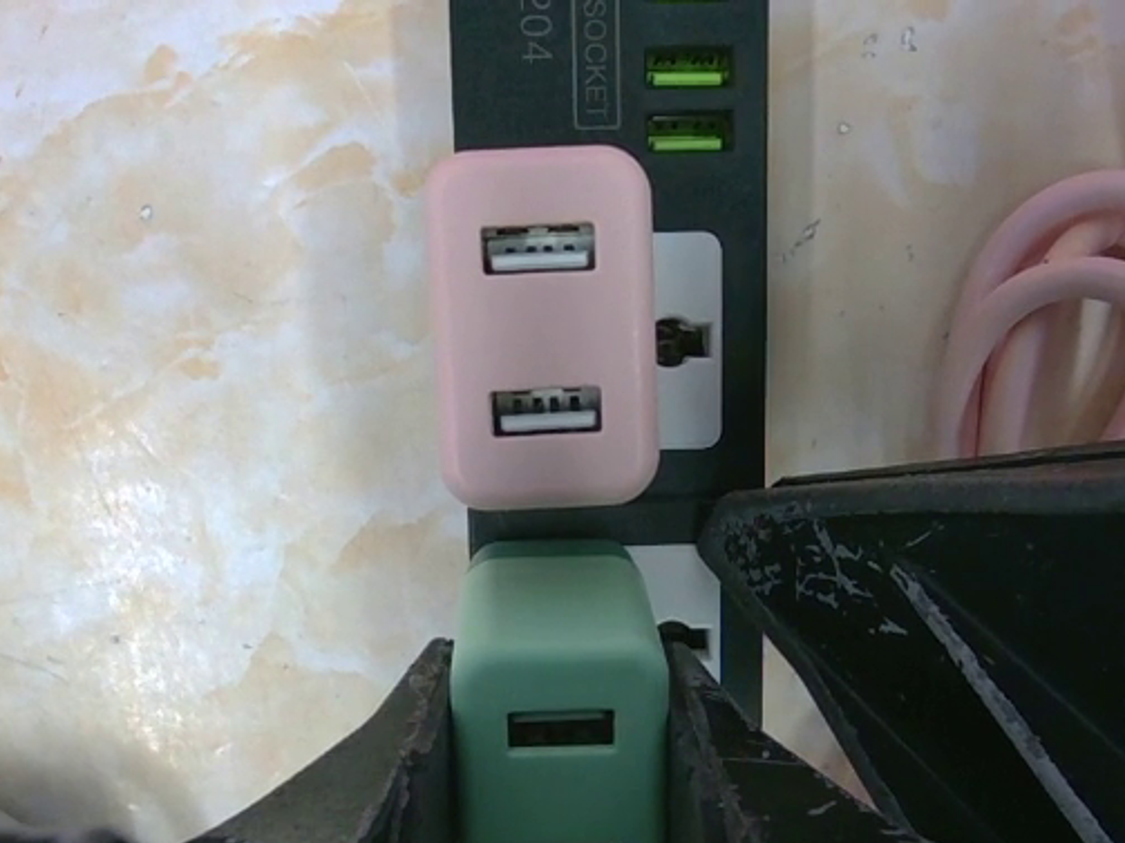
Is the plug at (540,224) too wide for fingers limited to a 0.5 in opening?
Yep
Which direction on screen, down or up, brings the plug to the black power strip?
Up
